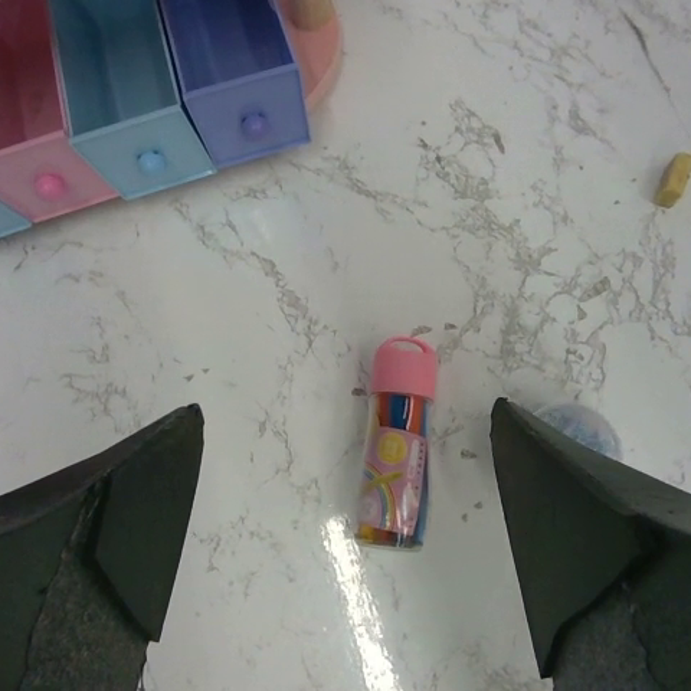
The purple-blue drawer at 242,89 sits 10.9 in from the gripper's fingertips.
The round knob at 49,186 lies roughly 13.2 in from the fingertips.
